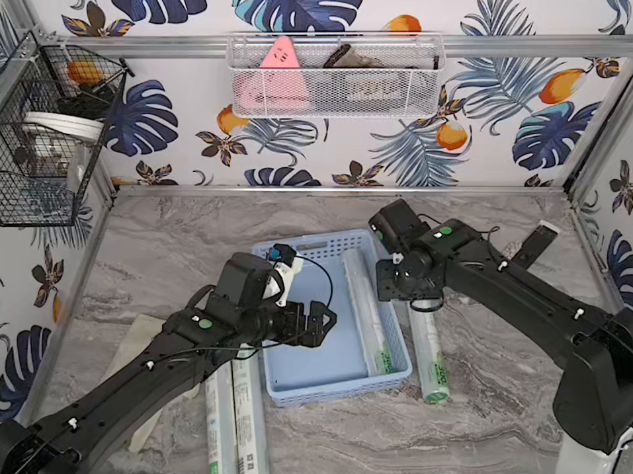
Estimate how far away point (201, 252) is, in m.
1.117
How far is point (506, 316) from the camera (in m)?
0.573
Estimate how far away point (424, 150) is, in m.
1.199
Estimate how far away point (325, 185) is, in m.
1.286
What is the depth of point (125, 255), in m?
1.124
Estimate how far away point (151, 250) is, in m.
1.132
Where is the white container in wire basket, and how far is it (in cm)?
(73, 147), 81.8 cm
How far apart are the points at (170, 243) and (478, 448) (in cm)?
76.4
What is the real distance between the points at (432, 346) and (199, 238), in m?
0.574
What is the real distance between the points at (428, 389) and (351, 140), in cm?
59.6
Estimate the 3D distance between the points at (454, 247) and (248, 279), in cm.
26.4
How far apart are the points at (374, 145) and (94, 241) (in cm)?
71.4
